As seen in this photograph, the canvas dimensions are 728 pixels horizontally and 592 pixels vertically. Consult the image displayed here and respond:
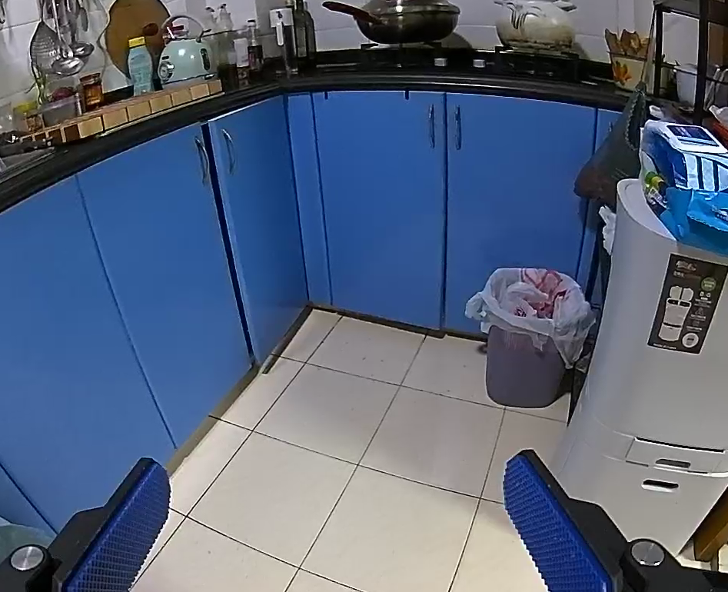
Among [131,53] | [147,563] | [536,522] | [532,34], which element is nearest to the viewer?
[536,522]

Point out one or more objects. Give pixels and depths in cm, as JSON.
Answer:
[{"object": "cupboards", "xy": [122, 300], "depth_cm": 83.0}, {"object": "floor", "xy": [383, 500], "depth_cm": 96.1}]

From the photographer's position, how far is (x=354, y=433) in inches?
44.83

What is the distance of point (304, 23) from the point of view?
1511 mm

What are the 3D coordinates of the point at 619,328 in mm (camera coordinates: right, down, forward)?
(347, 39, 576)

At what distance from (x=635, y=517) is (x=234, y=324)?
102.9 centimetres

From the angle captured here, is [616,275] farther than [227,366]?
No

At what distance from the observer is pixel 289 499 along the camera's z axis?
970 millimetres

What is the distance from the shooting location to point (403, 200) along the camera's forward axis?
126.4cm

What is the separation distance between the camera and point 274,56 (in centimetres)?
146.3

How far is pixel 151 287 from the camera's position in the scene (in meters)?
0.901

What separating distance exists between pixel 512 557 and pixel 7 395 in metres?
0.983

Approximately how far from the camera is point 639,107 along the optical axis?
0.849 metres

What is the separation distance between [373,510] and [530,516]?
0.938 metres

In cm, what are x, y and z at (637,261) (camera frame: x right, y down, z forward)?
(33.4, -4.8, 50.8)

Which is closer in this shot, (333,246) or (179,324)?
(179,324)

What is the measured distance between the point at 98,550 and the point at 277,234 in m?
1.283

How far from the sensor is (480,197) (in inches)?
46.35
